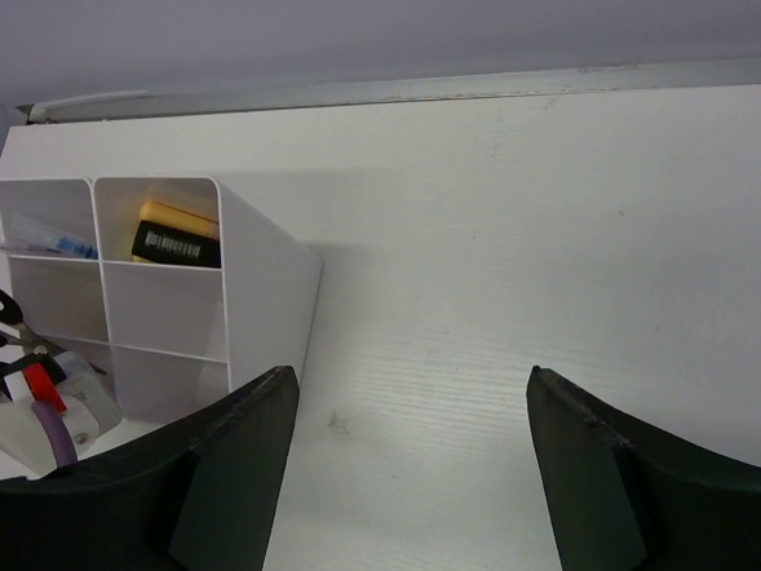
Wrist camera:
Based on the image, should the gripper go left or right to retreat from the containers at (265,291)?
right
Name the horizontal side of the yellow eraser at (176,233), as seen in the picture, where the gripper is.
right
